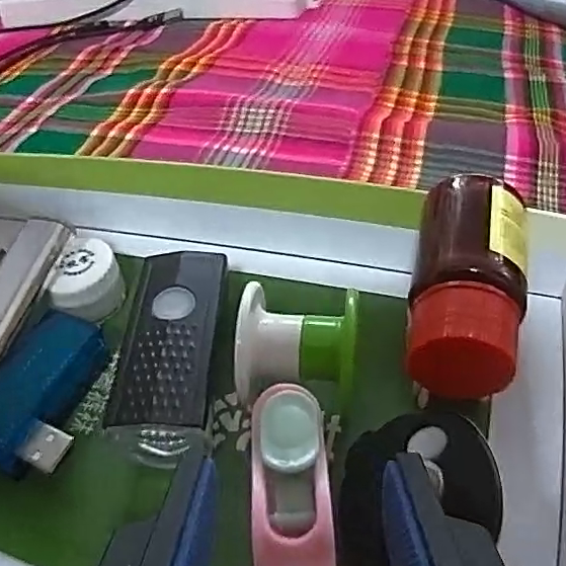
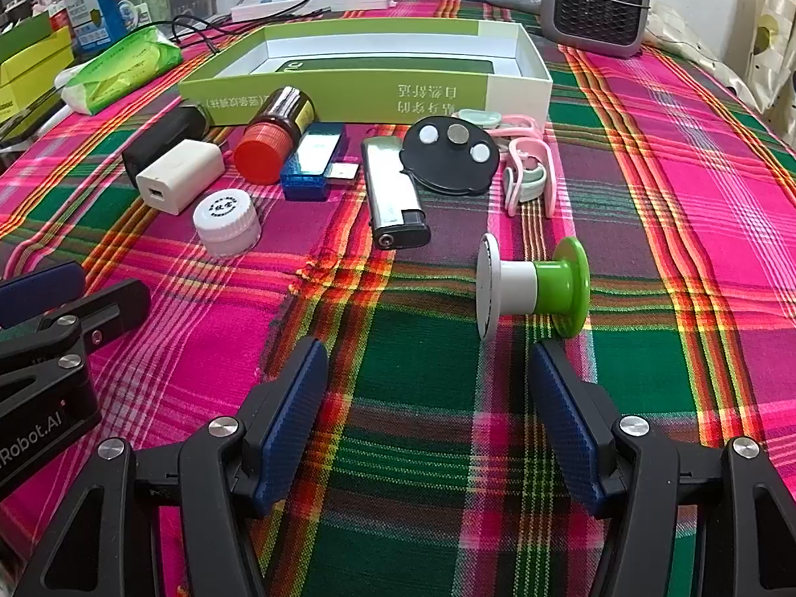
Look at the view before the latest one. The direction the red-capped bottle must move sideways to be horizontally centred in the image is left.
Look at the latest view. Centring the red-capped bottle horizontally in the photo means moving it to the right.
